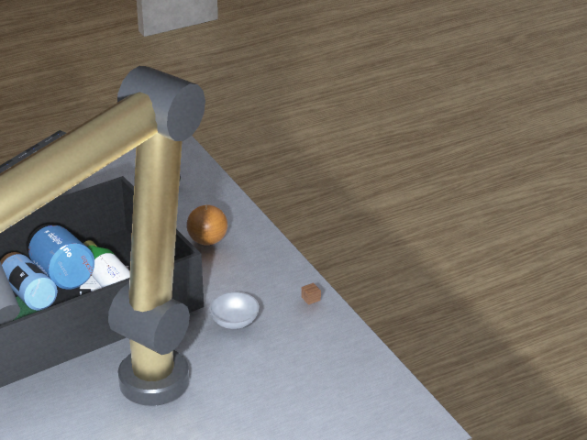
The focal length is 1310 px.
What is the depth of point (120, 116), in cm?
187.6
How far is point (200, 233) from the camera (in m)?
2.48
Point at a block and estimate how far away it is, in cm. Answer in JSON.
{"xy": [311, 293], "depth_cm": 235.8}
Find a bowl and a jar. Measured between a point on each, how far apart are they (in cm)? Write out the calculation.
Bowl: at (234, 310), depth ~ 235.1 cm
Jar: at (28, 281), depth ~ 226.0 cm
Difference in the image plane ~ 35.5 cm
Depth difference = 235.1 - 226.0 = 9.1 cm
Total distance = sqrt(difference in the image plane**2 + depth difference**2) = sqrt(35.5**2 + 9.1**2) = 36.6 cm
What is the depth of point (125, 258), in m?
2.48
